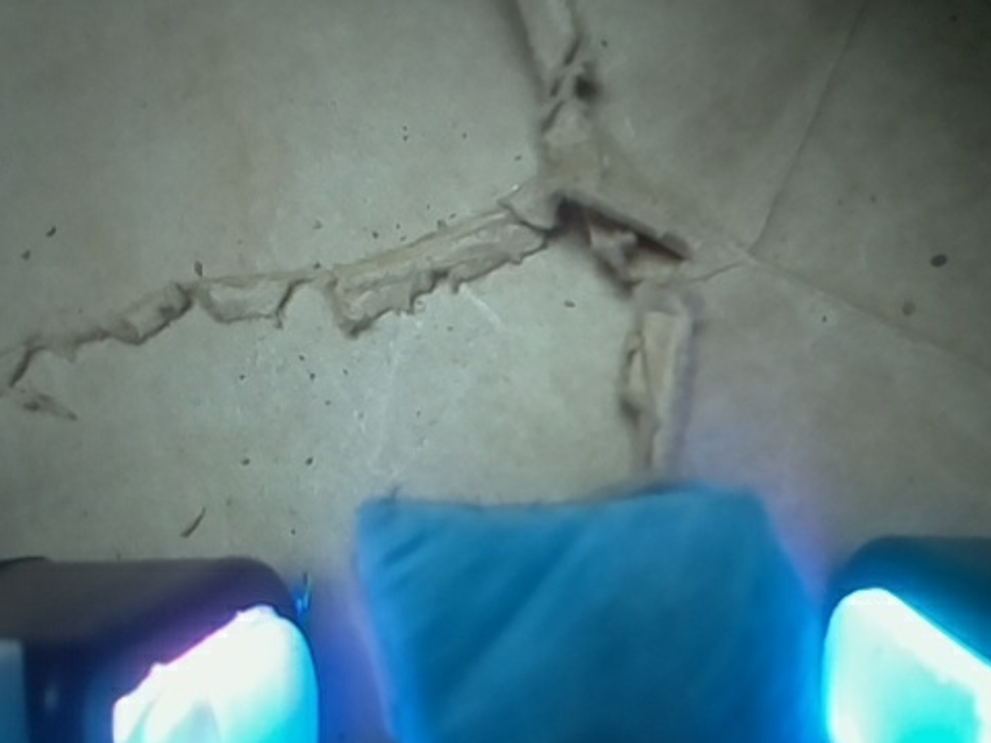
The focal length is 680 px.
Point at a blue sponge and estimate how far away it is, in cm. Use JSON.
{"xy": [599, 667], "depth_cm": 6.5}
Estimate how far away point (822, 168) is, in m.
0.069
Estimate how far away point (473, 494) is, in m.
0.065
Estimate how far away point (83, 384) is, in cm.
6.8
